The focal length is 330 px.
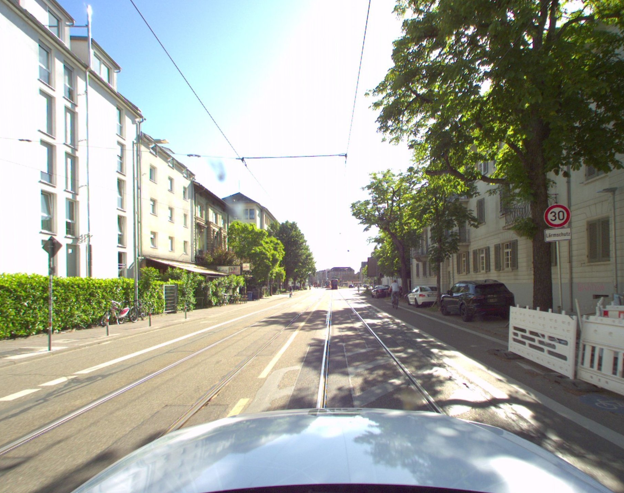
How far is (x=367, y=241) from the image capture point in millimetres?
44953

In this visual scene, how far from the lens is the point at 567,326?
16.2 feet

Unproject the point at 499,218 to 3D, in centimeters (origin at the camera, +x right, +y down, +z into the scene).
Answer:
(1172, -171, 2039)

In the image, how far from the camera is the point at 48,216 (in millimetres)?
19571

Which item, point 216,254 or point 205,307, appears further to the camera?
point 216,254

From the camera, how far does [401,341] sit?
8377 millimetres

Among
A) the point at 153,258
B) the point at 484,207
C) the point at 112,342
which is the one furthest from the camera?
the point at 153,258

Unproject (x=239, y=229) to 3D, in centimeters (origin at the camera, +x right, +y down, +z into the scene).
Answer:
(-954, -205, 4531)

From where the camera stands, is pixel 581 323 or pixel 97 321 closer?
pixel 581 323

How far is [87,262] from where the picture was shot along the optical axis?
2131 cm

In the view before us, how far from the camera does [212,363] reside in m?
6.49

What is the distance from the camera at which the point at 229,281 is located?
30.1 meters

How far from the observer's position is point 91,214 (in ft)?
74.4

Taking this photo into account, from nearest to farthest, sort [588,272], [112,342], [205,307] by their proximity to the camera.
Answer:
1. [112,342]
2. [588,272]
3. [205,307]

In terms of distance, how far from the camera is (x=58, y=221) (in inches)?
788

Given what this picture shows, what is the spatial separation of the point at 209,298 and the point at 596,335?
25358 millimetres

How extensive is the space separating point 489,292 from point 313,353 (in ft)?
27.1

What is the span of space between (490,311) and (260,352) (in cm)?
901

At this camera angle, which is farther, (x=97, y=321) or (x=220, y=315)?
(x=220, y=315)

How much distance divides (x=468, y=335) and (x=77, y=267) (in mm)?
22392

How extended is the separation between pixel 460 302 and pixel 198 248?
33047 millimetres

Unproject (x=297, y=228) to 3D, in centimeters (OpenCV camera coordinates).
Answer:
(-299, -374, 7394)

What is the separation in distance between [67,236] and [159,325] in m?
11.0
